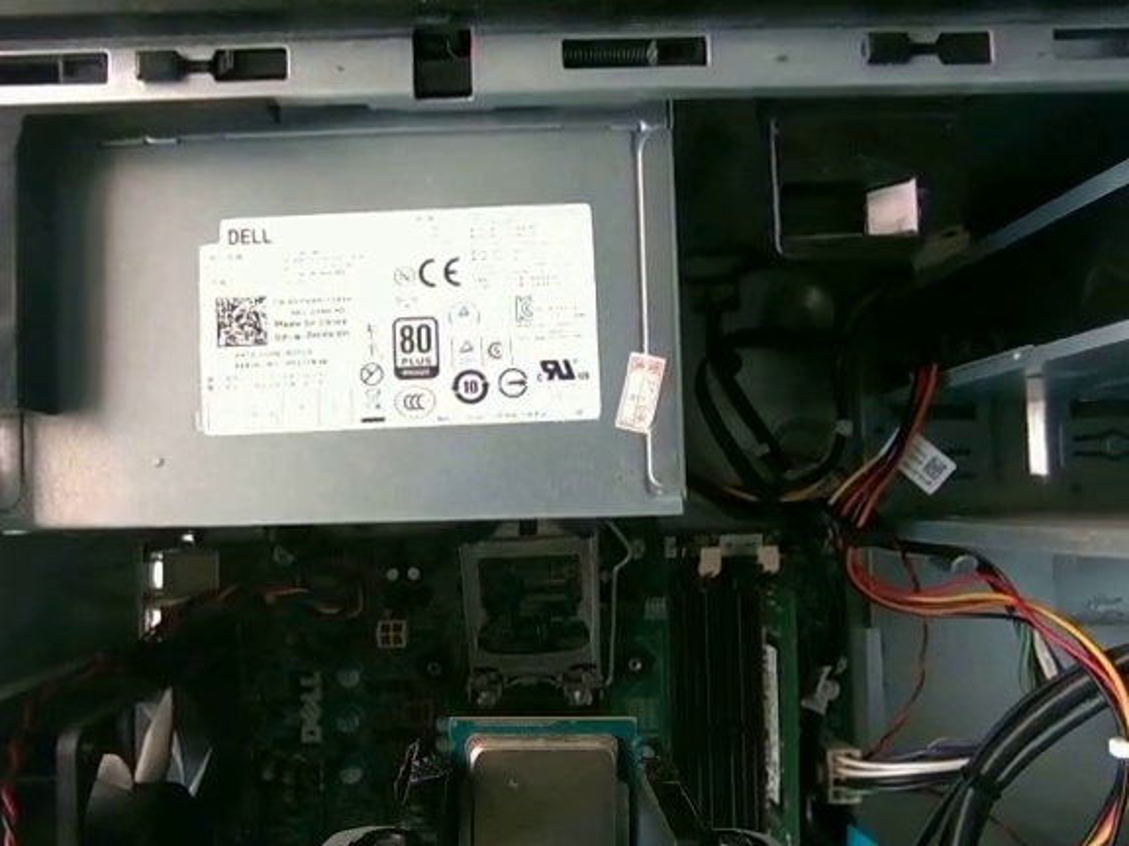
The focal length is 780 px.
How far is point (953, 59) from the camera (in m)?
0.14
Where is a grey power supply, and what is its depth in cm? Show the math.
Pixel: (345, 314)
Edges: (61, 325), (674, 312)
Span in pixels = √((674 - 61)² + (325 - 312)²) = 613 px
True span ≈ 12.1 cm
Depth = focal length × true span / span in pixels = 780 × 12.1 / 613 = 15.4 cm
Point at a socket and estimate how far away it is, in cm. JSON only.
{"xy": [532, 600], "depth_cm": 29.2}
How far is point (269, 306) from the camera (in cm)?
15.2
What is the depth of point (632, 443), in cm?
15.2
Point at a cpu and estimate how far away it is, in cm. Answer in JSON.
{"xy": [543, 815], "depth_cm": 15.1}
